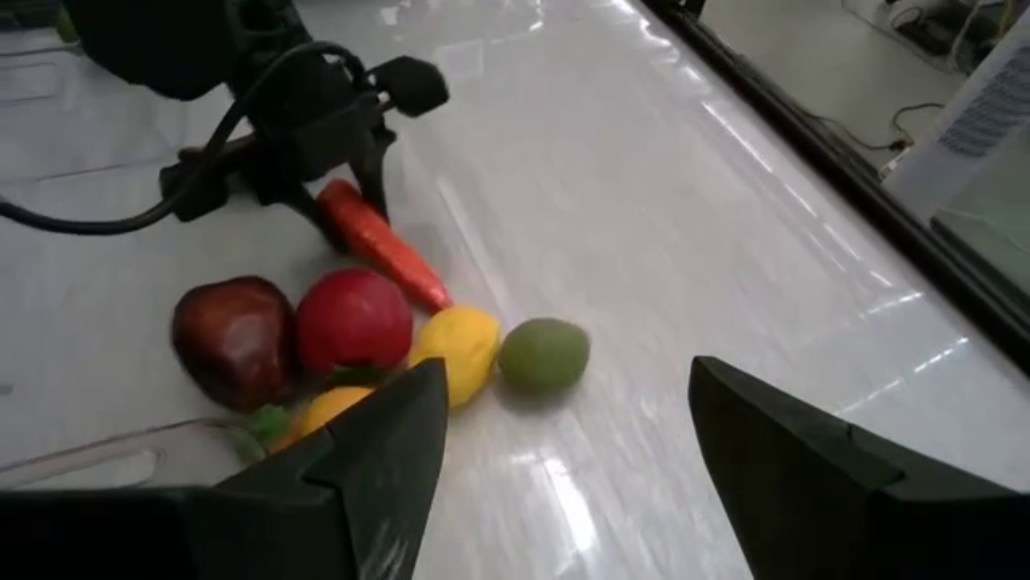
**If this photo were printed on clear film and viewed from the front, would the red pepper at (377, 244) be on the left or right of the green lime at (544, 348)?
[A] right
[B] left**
[B]

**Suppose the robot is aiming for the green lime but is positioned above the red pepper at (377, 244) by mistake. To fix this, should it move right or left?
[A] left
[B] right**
[B]

